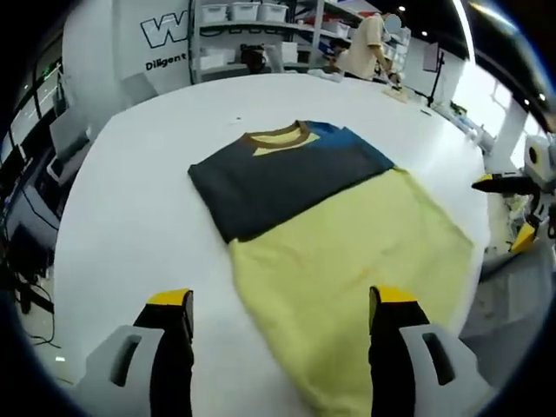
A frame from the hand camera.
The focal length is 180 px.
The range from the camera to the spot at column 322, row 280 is 7 in.
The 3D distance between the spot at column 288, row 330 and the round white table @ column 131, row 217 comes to 10 in.
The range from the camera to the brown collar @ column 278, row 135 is 13 in.
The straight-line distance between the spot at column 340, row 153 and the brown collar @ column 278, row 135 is 5 in.
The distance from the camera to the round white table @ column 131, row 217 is 8 in.
